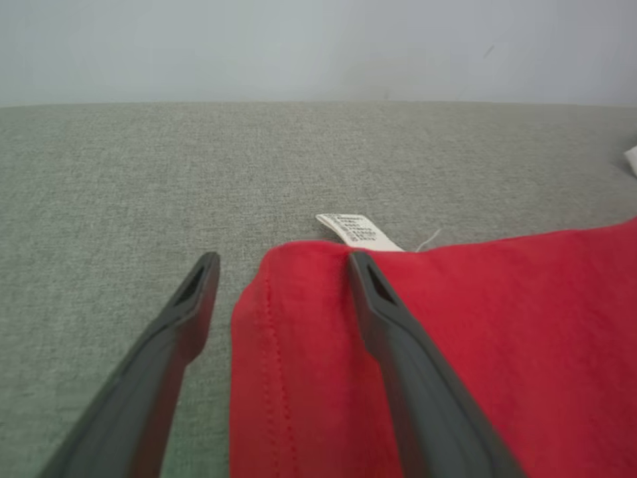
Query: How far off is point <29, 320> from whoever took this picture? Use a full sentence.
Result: Point <29, 320> has a depth from the camera of 0.091 m.
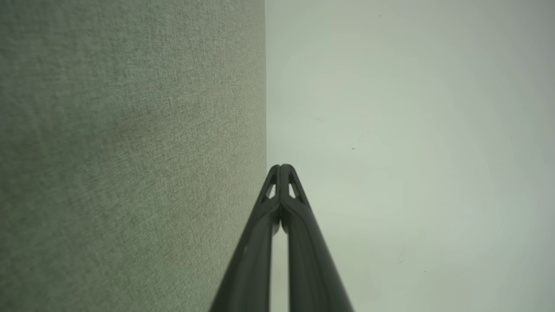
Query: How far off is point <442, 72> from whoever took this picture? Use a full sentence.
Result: Point <442, 72> has a depth from the camera of 0.390 m.
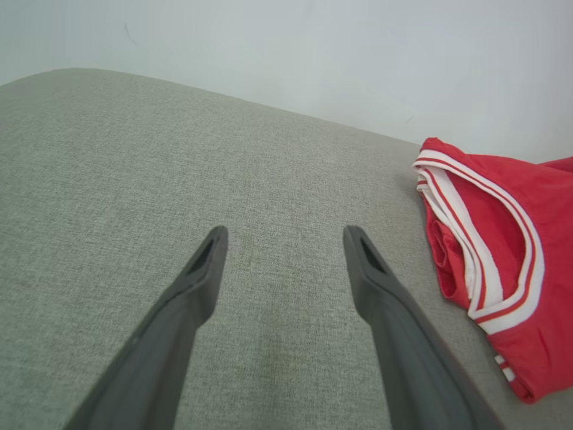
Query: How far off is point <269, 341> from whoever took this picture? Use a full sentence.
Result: Point <269, 341> has a depth from the camera of 0.151 m.
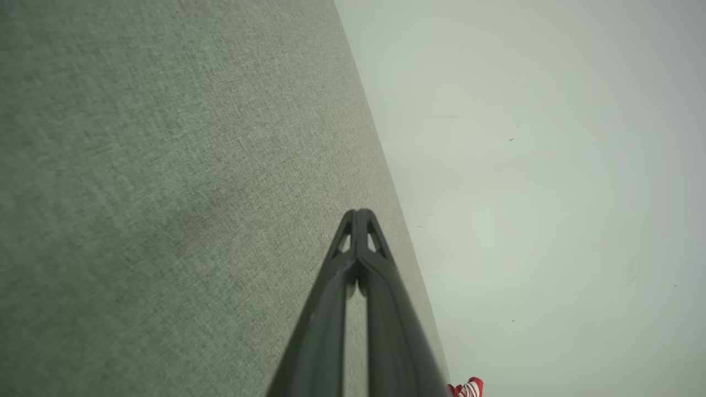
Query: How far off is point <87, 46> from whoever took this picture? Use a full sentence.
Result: Point <87, 46> has a depth from the camera of 0.098 m.
